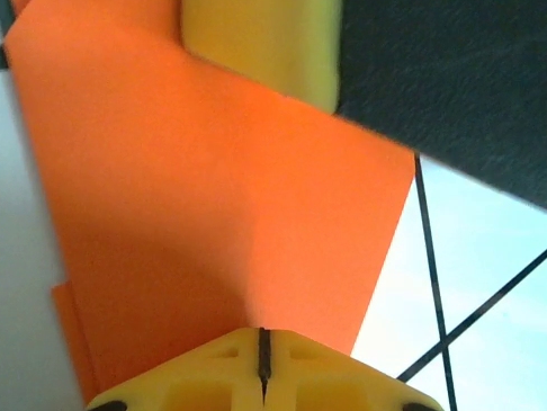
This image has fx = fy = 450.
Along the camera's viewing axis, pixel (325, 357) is 7.9 centimeters out.
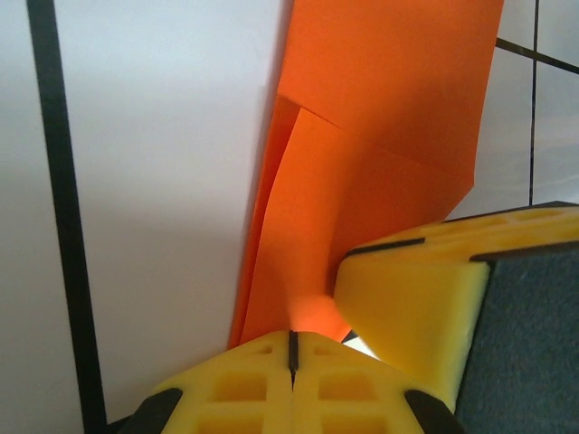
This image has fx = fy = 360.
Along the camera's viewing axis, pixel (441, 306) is 7.1 centimeters out.
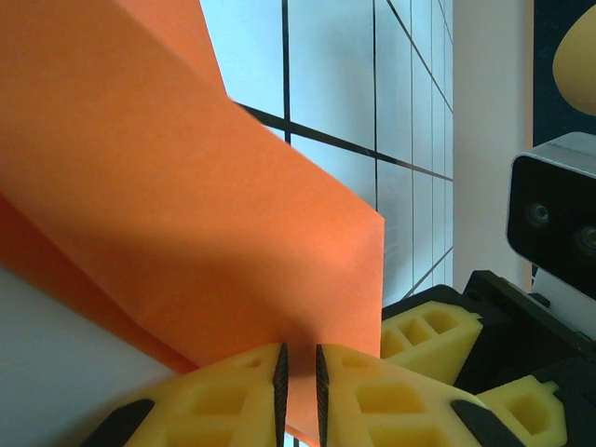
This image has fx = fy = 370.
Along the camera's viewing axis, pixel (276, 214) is 7.8 centimeters out.
